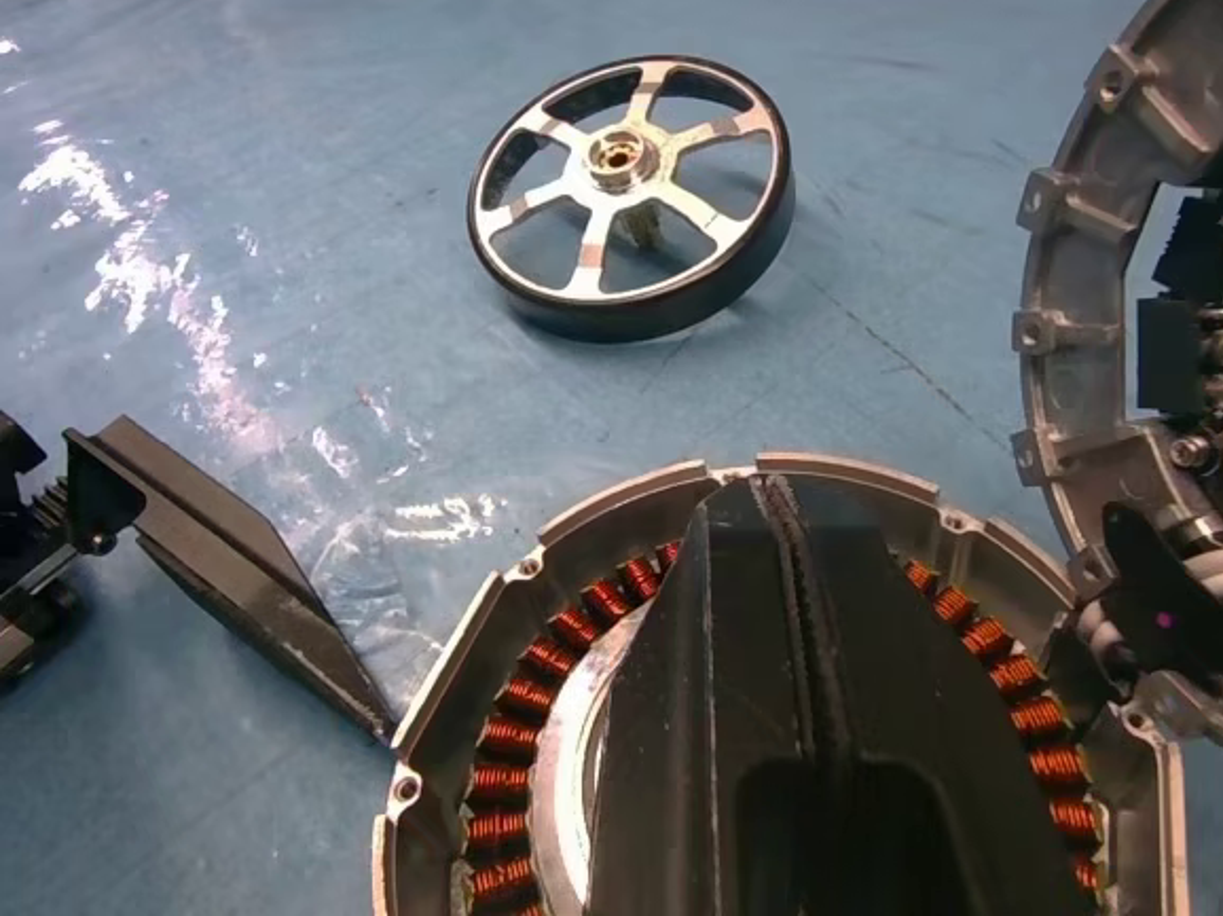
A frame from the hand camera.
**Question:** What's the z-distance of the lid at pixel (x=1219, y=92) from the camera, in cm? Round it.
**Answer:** About 8 centimeters

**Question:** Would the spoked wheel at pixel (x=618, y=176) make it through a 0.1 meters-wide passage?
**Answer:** Yes

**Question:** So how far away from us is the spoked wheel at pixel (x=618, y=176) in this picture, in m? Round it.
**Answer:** About 0.20 meters

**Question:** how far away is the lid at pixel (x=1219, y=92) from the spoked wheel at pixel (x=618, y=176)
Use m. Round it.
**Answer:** About 0.14 meters

